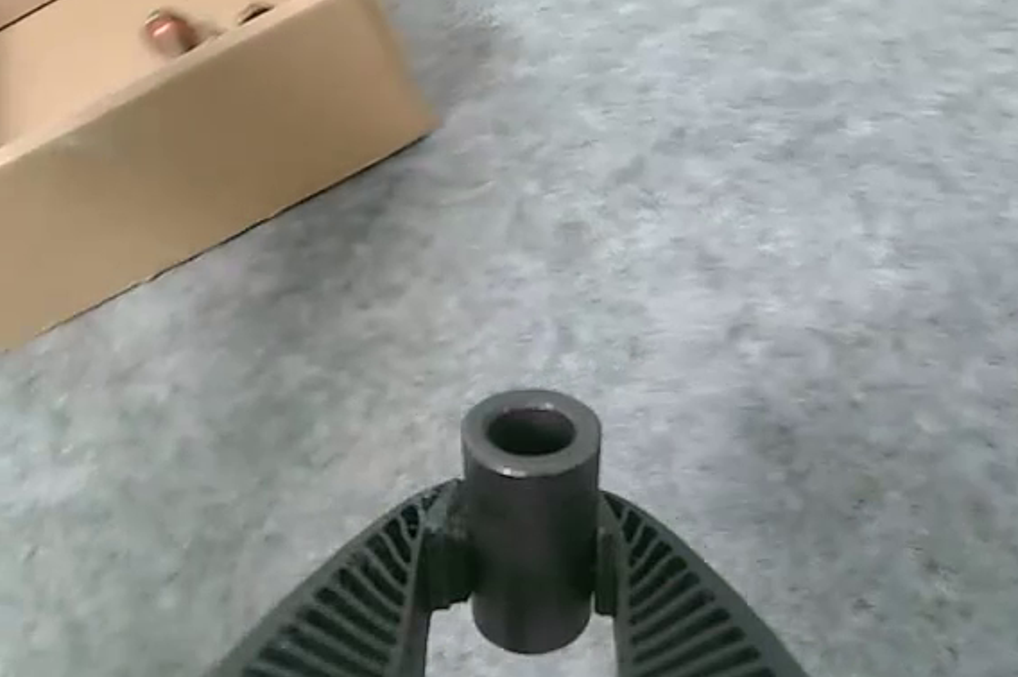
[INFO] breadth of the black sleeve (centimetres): 2.0
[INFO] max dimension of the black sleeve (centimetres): 4.2
